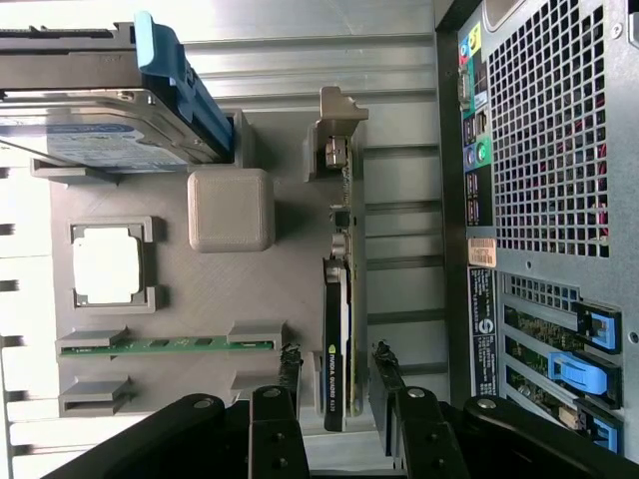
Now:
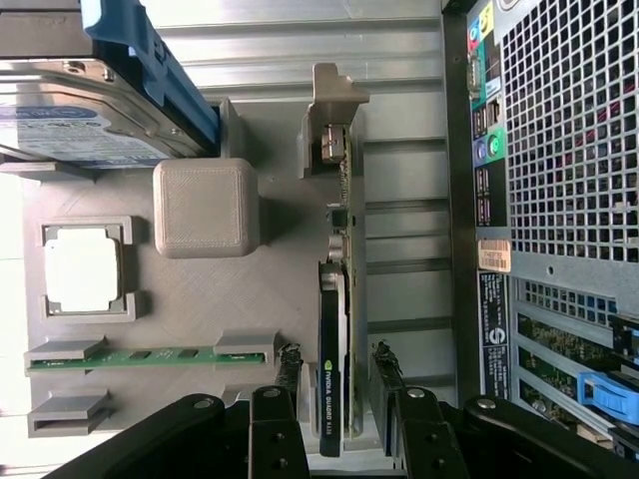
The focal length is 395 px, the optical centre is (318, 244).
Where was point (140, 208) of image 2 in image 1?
[158, 209]
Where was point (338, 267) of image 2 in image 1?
[341, 263]
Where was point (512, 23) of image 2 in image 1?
[497, 44]
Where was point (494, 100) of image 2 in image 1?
[482, 111]
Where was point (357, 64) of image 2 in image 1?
[357, 76]
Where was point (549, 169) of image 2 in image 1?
[528, 175]
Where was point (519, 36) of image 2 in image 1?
[502, 56]
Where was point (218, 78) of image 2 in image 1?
[229, 89]
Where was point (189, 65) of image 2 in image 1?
[203, 77]
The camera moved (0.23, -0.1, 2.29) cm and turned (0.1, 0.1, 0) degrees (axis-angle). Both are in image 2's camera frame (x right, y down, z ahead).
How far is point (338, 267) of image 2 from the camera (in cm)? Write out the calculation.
In image 1: (341, 263)
Lens distortion: small
Corrected for the turn = (341, 263) rotated by (-0.1, -0.1, 0) degrees = (340, 264)
Shift in y = 264 - 267 = -3 px, too small to triangulate
Depth by eye ≈ 18.6 cm
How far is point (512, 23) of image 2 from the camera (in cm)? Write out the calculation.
In image 1: (497, 44)
Lens distortion: small
Corrected for the turn = (497, 44) rotated by (-0.1, -0.1, 0) degrees = (496, 45)
Shift in y = 45 - 23 = 22 px
Pixels from centre = 45 - 244 = -199 px
Depth = (focal length × move down - pixels from centre × move ahead) / shift = (395 × (-0.1) - (-199) × 2.29) / 22 = (-39.5 - (-455.71)) / 22 = 416.21 / 22 = 18.9 cm
